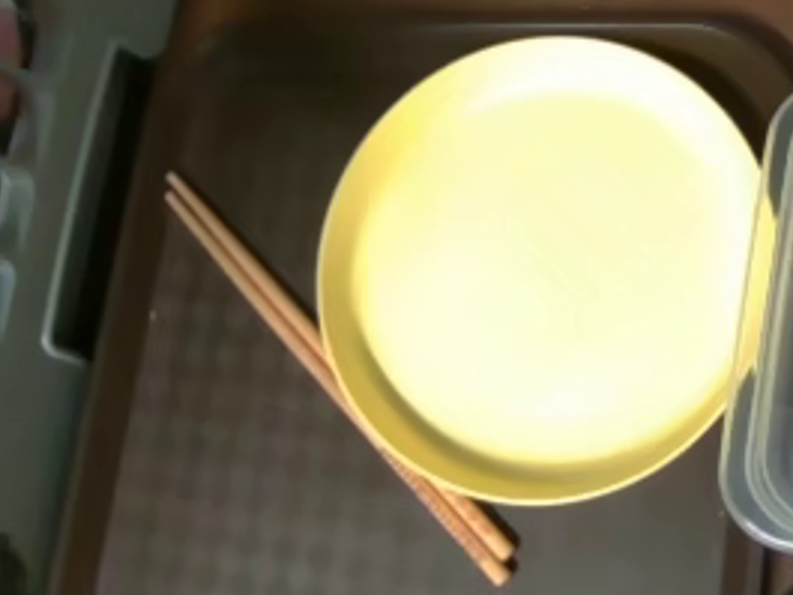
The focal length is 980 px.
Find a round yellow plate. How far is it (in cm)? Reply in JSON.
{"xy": [534, 252], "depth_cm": 40.0}
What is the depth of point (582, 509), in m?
0.372
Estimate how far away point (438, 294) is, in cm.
40.9
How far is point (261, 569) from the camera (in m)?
0.408
